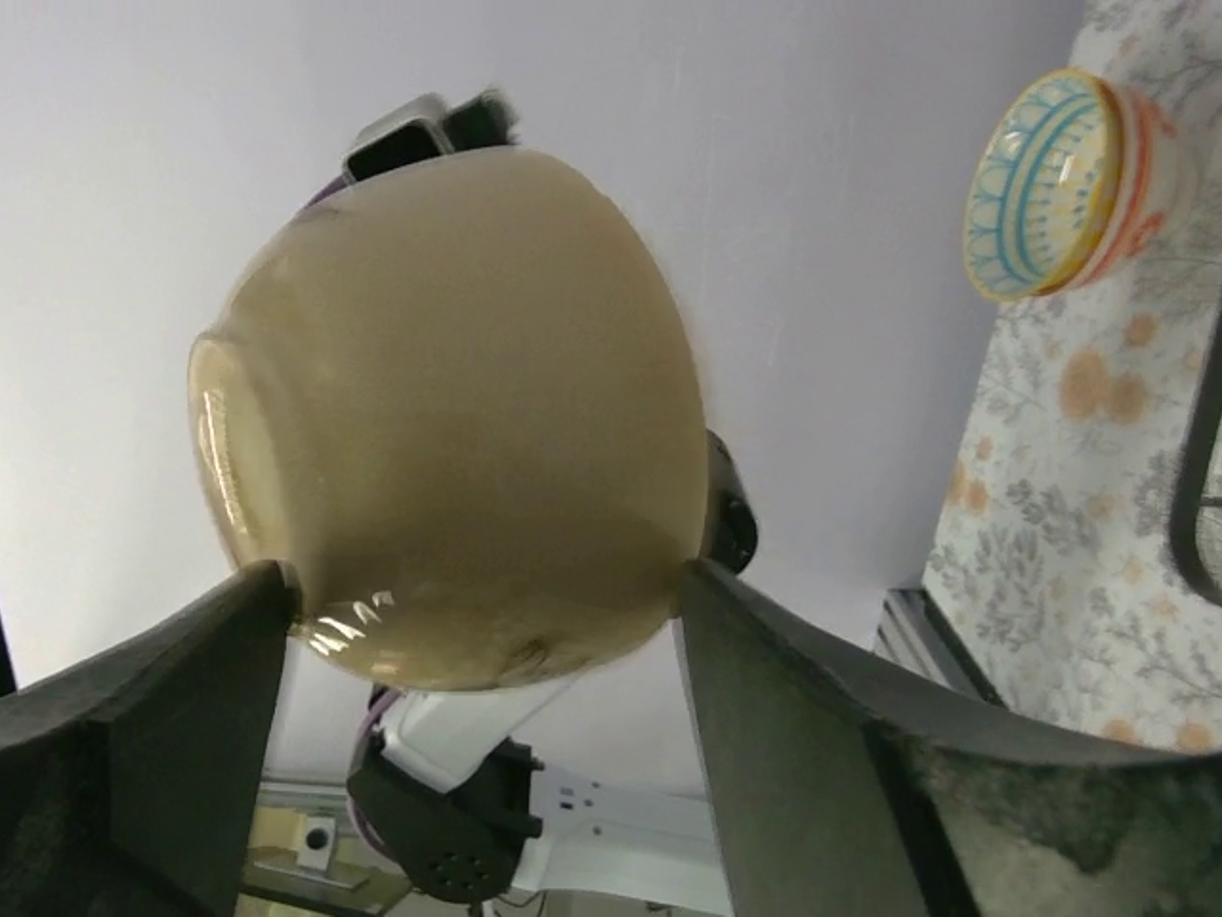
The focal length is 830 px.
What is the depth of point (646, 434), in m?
0.12
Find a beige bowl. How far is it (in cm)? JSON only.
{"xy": [445, 400], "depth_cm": 12.0}
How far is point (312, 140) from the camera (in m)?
0.65
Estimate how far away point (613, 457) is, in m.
0.12
